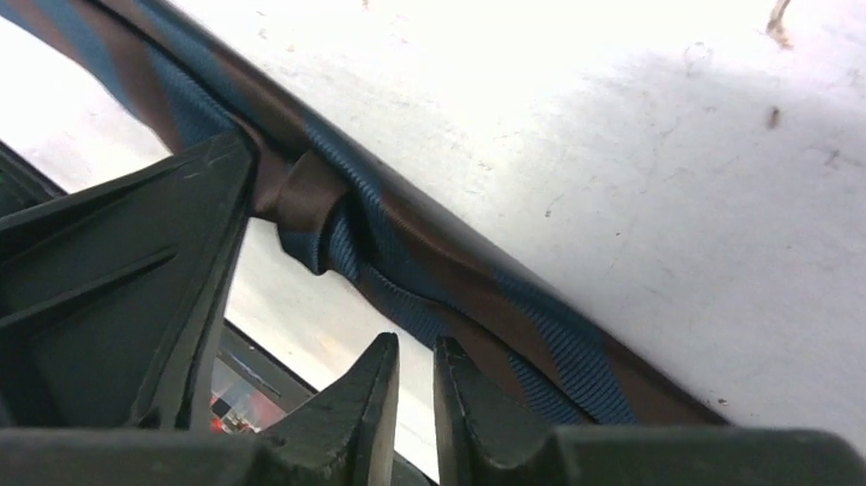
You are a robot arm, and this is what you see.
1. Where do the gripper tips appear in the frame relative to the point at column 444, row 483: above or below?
above
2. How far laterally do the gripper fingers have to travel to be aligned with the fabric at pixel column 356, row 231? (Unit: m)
0.015 m to the left
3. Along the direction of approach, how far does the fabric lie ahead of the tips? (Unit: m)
about 0.018 m
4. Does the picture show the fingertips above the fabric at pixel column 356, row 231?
no
